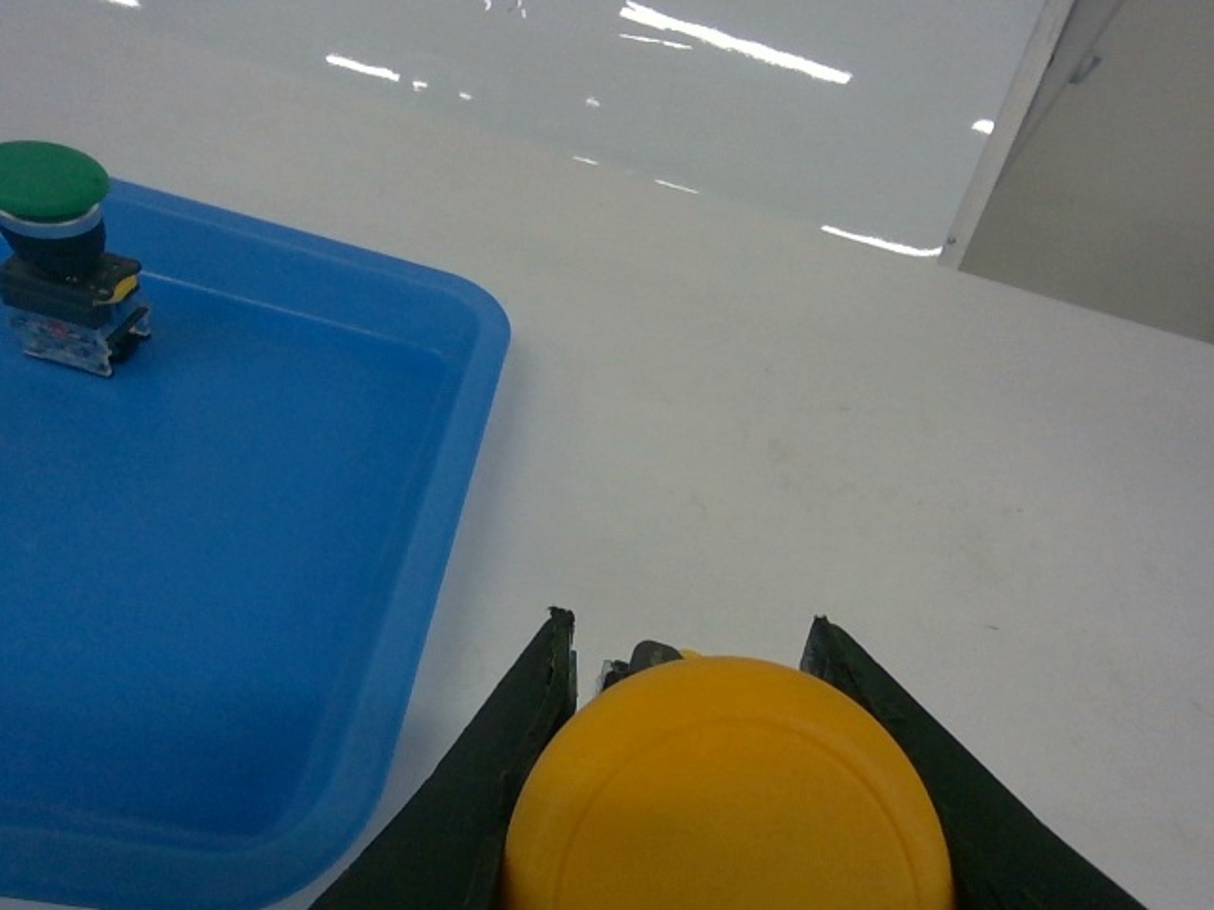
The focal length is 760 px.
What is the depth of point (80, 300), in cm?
26.0
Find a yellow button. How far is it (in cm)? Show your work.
Position in the image: (717, 782)
Edge pixels: (526, 783), (920, 783)
Size in the image = 920 - 526 = 394 px
Actual size: about 3.5 cm
Distance from the camera = focal length * actual size / size in the image = 760 * 3.5 / 394 = 6.8 cm
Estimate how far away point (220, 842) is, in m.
0.201
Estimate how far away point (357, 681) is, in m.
0.222
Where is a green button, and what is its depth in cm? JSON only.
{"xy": [52, 181], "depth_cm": 24.0}
